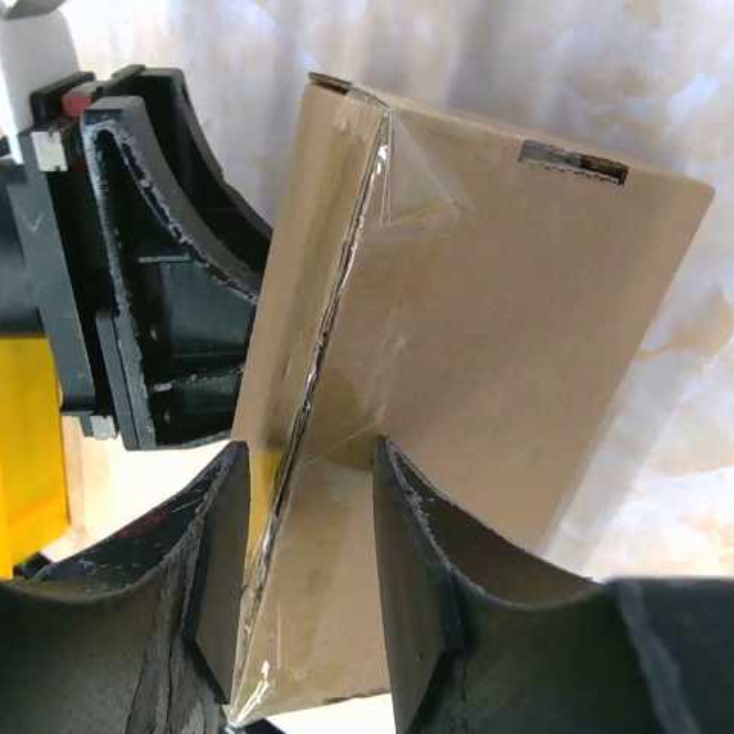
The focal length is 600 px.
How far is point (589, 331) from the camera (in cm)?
16.0
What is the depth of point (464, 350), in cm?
14.5
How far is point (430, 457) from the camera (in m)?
0.16
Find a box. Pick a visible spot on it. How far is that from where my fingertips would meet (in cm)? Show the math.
Where the fingertips would meet: pixel (313, 453), depth ~ 14.9 cm
Box: pixel (470, 274), depth ~ 13.6 cm
Forward = object depth - fingertip depth = 13.6 - 14.9 = -1.3 cm
Right of the fingertips ~ 3.6 cm
Down from the fingertips ~ -4.2 cm
Straight-line distance = sqrt(forward**2 + right**2 + down**2) = sqrt((-1.3)**2 + 3.6**2 + (-4.2)**2) = 5.7 cm
